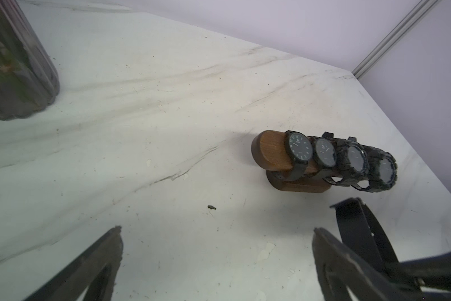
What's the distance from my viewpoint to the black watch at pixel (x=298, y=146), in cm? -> 25.9
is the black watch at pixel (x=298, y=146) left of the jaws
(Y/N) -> N.
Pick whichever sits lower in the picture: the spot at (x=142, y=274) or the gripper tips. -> The spot at (x=142, y=274).
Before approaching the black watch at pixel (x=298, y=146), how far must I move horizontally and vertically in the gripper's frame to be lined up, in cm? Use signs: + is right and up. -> 10.7, -4.5
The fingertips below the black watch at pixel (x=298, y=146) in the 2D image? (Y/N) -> Y.
